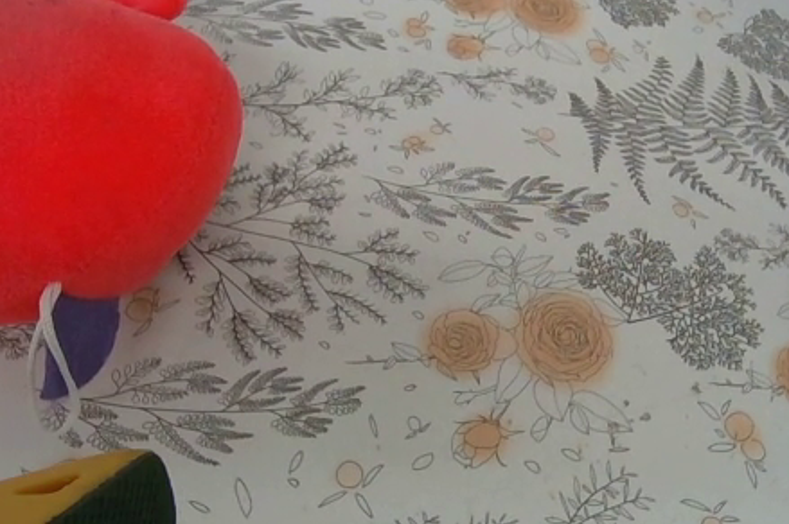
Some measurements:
Distance of the peach rose at (565, 340) relative to the red plush toy at (85, 119)? Roughly is fine.
=> Roughly 186 millimeters.
Tell me how wide the peach rose at (565, 340) is. Roughly is fine.
=> Roughly 40 millimeters.
From the camera's point of view, is the floral cloth or the red plush toy farther away?
=> The floral cloth.
